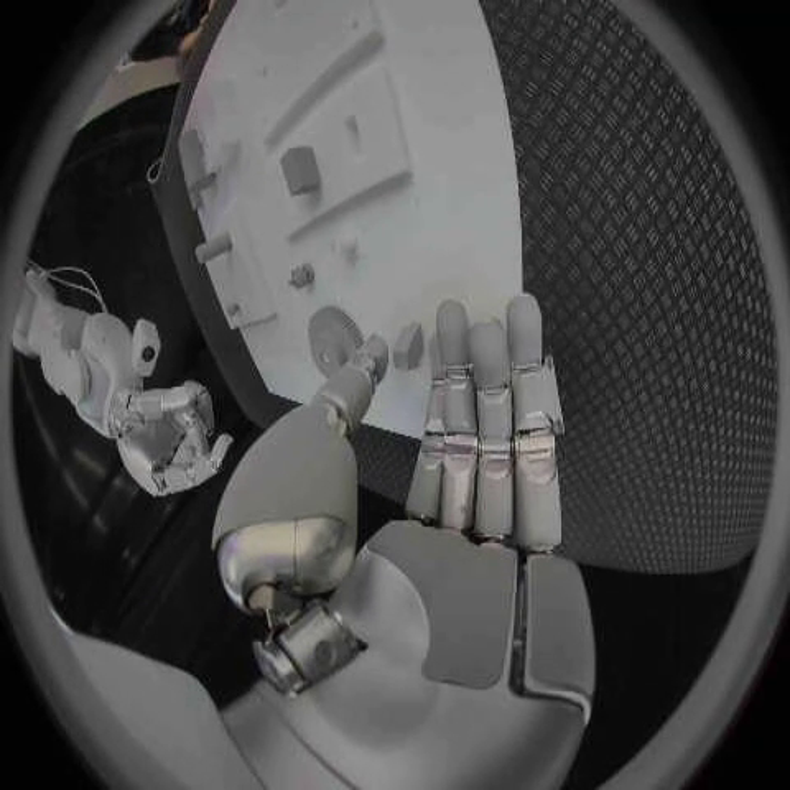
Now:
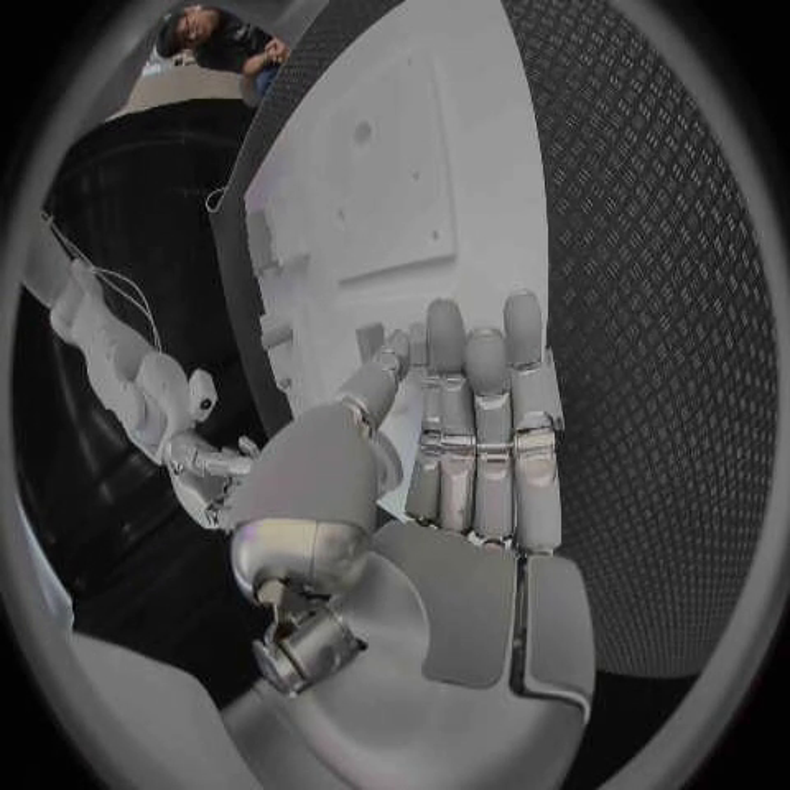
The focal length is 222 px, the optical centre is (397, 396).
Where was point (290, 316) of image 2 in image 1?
[227, 224]
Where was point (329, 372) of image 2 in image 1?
[270, 262]
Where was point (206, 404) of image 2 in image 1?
[149, 352]
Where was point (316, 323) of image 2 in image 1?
[252, 212]
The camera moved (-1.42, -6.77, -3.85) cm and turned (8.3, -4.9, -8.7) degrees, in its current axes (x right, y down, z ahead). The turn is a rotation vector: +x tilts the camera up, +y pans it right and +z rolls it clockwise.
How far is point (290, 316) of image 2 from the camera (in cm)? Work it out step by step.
Same point in image 1: (227, 224)
Lens distortion: too large to triangulate
Depth ≈ 23.2 cm
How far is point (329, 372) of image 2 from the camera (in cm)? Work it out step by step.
Same point in image 1: (270, 262)
Lens distortion: too large to triangulate
Depth ≈ 23.4 cm
